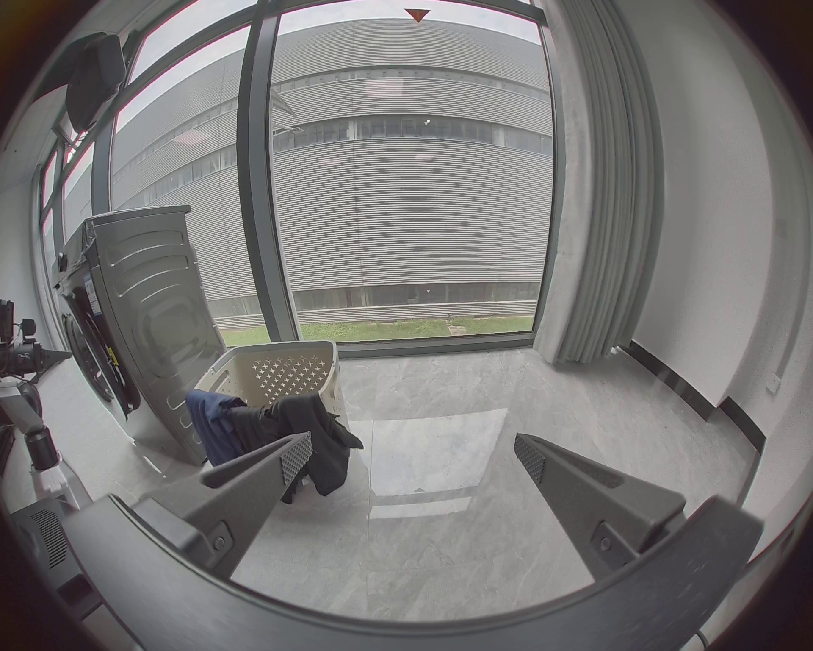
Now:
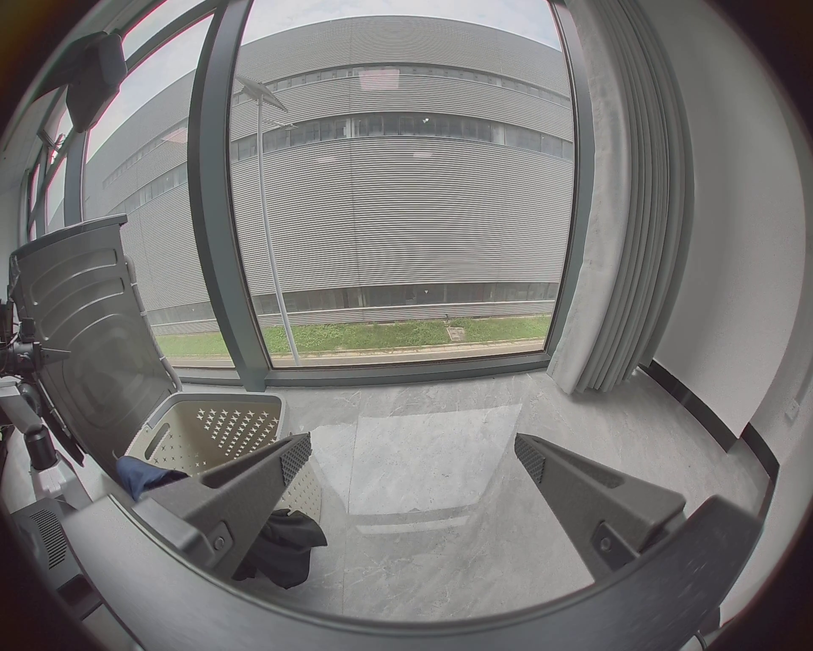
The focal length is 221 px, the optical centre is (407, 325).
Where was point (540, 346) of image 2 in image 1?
[529, 328]
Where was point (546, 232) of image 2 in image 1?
[529, 230]
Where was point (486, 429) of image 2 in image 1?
[481, 387]
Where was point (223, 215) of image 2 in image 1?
[266, 213]
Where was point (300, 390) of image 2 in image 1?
hidden
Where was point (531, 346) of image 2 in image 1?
[521, 330]
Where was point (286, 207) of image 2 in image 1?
[320, 208]
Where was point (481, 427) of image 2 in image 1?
[477, 386]
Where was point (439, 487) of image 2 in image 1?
[444, 426]
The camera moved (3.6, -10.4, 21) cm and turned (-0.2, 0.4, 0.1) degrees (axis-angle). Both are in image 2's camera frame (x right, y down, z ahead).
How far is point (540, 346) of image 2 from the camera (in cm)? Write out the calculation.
Same point in image 1: (529, 328)
Lens distortion: too large to triangulate
Depth ≈ 107.6 cm
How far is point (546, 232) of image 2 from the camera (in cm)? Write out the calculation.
Same point in image 1: (529, 230)
Lens distortion: too large to triangulate
Depth ≈ 81.4 cm
